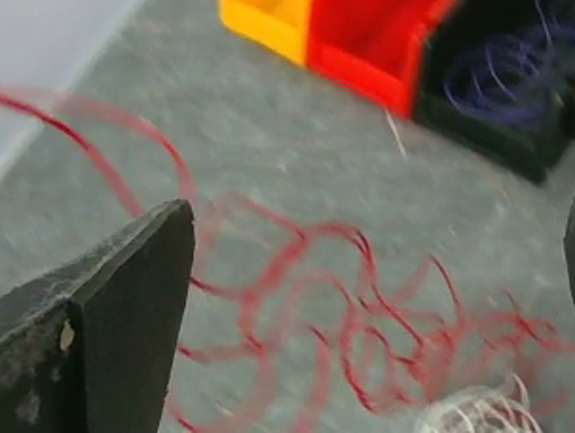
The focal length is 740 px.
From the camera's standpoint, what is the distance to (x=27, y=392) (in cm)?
8.9

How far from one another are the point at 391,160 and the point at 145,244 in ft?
1.534

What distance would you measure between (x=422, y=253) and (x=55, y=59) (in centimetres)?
52.8

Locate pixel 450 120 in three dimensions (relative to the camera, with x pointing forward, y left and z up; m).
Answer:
(0.524, -0.118, 0.069)

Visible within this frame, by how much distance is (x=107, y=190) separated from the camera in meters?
0.706

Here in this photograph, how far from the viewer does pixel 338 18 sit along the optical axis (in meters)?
0.614

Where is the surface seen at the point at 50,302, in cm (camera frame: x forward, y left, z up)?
(10.1, 3.0, -1.1)

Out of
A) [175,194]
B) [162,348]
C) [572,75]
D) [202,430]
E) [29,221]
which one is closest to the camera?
[162,348]

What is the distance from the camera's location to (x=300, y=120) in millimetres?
641

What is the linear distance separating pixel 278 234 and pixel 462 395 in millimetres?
196

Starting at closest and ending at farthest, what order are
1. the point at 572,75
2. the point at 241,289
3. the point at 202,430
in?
1. the point at 572,75
2. the point at 202,430
3. the point at 241,289

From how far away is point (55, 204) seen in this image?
0.728m

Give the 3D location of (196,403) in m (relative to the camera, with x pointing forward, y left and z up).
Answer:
(0.562, 0.063, -0.132)

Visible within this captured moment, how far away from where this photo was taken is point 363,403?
50.4 cm

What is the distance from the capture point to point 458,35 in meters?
0.531

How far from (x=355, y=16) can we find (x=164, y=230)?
0.525 m

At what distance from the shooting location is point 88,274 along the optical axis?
0.365 ft

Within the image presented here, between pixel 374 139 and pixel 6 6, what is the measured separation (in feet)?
1.463

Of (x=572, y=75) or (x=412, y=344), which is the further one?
(x=412, y=344)

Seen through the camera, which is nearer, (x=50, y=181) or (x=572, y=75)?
(x=572, y=75)

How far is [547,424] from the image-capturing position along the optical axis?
0.444 m

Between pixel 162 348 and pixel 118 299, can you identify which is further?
pixel 162 348

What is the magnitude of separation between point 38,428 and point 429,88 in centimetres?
48.0
